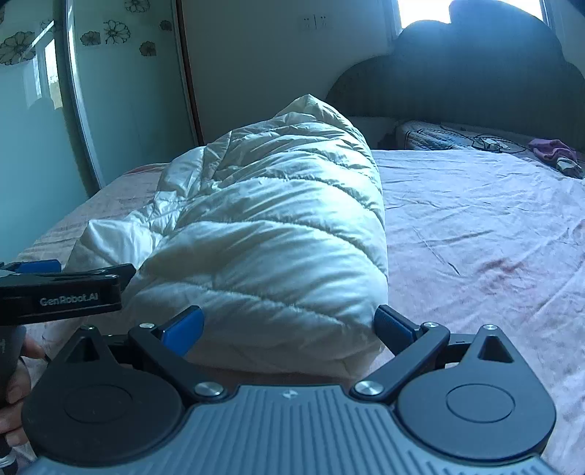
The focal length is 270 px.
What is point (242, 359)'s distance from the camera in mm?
167

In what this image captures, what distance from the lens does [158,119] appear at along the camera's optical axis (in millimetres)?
1138

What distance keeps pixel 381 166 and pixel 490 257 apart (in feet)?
1.079

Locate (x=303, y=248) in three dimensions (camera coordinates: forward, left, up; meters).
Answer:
(0.172, -0.007, -0.002)

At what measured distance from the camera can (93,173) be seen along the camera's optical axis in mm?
795

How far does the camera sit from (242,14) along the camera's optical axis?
1.040 m

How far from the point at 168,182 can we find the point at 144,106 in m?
1.076

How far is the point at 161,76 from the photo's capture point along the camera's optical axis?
1.083 meters

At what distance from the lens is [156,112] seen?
43.64 inches

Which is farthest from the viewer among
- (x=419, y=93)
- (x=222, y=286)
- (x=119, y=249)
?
(x=419, y=93)

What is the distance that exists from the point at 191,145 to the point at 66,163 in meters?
0.830

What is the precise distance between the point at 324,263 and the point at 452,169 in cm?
48.4

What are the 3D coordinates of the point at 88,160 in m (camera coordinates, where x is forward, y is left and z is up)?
(0.769, 0.753, 0.310)

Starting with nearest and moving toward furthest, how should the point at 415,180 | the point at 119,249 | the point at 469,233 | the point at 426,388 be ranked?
the point at 426,388 < the point at 119,249 < the point at 469,233 < the point at 415,180

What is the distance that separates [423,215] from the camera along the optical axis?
1.131 feet

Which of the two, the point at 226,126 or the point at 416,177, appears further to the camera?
the point at 226,126

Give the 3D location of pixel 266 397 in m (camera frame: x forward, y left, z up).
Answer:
(0.056, 0.006, -0.035)

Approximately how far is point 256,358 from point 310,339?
0.133 ft

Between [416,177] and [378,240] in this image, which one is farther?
[416,177]

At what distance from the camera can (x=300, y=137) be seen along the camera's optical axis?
30.4 cm

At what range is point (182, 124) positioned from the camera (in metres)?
1.336

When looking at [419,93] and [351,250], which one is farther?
[419,93]

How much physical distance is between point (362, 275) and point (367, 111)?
129.9 cm
